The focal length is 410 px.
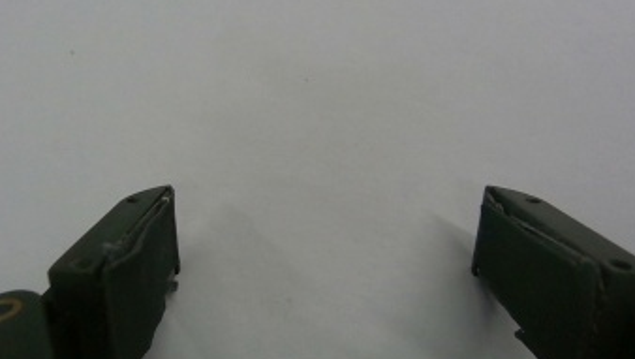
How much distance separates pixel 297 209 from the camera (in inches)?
4.43

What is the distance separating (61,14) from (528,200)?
16.7cm

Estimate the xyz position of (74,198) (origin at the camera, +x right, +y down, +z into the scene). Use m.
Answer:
(-0.069, 0.005, 0.111)

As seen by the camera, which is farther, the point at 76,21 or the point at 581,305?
the point at 76,21

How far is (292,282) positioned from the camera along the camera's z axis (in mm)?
102

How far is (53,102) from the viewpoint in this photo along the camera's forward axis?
127 mm

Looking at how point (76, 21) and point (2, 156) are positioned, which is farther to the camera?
point (76, 21)

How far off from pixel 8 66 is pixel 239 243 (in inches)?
4.17

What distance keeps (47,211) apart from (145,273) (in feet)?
0.20

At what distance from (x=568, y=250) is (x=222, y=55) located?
0.12 m

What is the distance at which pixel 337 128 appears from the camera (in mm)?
127

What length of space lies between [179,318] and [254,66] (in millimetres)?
84

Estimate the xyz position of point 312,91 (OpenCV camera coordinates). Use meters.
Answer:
(-0.002, -0.029, 0.134)

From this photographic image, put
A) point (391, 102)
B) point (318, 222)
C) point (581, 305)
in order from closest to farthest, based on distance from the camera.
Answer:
1. point (581, 305)
2. point (318, 222)
3. point (391, 102)

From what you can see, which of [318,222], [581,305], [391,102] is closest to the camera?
[581,305]

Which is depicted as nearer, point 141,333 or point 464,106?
point 141,333

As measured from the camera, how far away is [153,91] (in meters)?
0.13

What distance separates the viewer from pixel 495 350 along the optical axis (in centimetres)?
9.8

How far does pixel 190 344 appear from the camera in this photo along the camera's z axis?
0.09m

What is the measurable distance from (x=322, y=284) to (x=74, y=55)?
0.12 meters

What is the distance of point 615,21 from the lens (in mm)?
162

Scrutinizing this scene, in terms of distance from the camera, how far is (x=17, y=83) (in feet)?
0.43

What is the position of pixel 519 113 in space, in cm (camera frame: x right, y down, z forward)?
(6.5, -2.1, 13.5)
